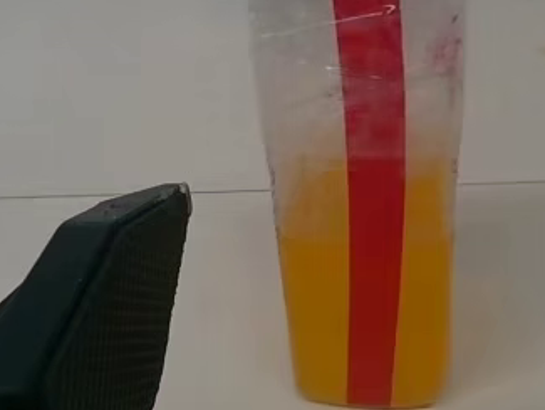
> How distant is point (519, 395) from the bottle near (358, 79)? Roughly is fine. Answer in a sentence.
Point (519, 395) lies at a distance from the bottle near (358, 79) of about 11 cm.
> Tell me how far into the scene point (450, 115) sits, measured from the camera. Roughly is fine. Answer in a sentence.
The distance from the camera to point (450, 115) is 13 cm.
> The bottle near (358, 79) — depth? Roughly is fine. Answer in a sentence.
The range from the camera to the bottle near (358, 79) is 12 cm.
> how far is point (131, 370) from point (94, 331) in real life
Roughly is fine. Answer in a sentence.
The distance of point (94, 331) from point (131, 370) is about 1 cm.
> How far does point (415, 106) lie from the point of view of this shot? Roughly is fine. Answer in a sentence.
The range from the camera to point (415, 106) is 13 cm.
